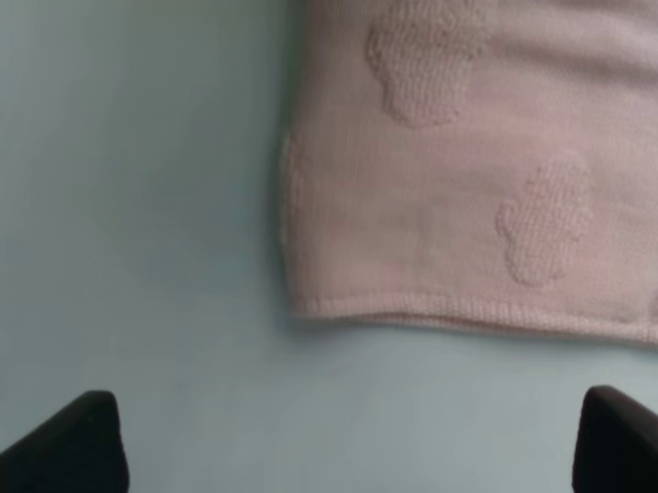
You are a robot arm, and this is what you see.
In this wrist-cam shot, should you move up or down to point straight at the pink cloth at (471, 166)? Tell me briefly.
Move up in the image.

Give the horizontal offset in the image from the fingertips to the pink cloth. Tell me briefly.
Around 3.9 centimetres to the right.

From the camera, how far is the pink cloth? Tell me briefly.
Looks like 17.7 centimetres.

